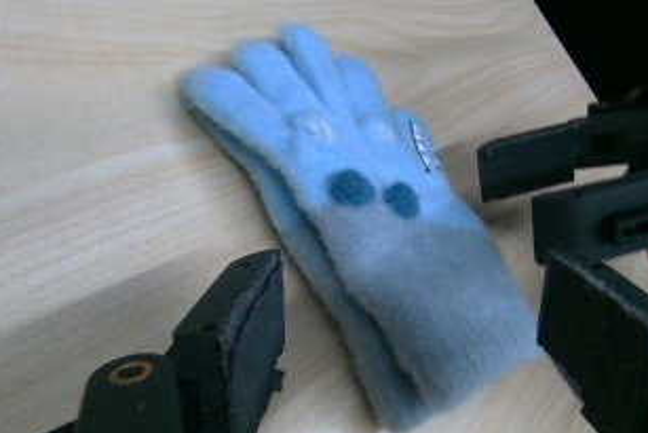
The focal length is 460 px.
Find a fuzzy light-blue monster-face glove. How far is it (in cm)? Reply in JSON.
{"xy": [370, 212], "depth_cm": 13.2}
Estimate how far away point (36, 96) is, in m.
0.111
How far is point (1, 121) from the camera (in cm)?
10.4
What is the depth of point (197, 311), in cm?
7.2
